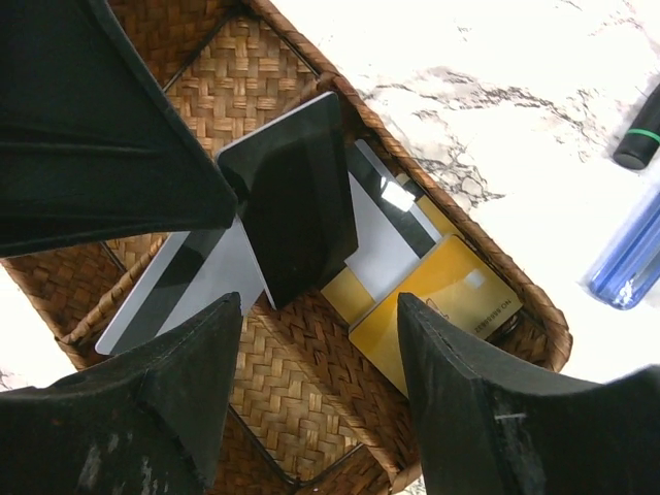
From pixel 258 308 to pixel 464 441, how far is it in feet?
0.408

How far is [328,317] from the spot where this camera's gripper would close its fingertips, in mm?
94

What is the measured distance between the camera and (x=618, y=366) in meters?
0.219

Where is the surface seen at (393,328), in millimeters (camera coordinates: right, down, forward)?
(35, 45, 232)

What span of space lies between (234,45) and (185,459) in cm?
24.5

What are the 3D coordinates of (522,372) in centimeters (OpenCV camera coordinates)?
(3.6, 2.3, 7.5)

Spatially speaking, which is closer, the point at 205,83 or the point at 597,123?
the point at 597,123

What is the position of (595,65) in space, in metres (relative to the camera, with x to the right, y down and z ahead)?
(0.141, -0.100, 0.215)

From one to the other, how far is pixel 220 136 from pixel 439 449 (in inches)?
9.09

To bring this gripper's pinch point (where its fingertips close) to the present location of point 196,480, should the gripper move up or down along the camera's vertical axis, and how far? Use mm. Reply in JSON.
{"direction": "down", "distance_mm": 38}

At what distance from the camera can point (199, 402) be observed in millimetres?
102

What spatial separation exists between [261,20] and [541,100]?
17.5 cm

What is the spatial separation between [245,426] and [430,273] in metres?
0.160

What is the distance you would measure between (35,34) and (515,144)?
0.218m

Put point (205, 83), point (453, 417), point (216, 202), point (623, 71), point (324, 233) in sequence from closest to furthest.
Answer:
1. point (453, 417)
2. point (216, 202)
3. point (324, 233)
4. point (623, 71)
5. point (205, 83)

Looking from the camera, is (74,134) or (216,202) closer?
(74,134)

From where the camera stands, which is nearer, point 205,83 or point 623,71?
point 623,71

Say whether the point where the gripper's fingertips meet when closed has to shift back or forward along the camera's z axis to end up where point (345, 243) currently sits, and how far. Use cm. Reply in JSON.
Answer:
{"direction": "forward", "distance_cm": 5.4}

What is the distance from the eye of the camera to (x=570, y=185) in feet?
0.722

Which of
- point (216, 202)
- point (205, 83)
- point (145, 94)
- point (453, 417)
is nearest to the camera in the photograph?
point (453, 417)

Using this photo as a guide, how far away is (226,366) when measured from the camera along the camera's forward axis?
0.418ft

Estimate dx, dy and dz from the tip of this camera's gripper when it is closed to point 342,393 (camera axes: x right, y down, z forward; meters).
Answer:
(0.010, 0.046, 0.035)

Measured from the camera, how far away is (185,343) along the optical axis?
0.098 meters

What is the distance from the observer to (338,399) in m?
0.175

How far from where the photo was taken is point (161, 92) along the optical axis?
102mm

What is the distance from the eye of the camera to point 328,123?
154 mm

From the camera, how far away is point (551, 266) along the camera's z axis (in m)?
0.224
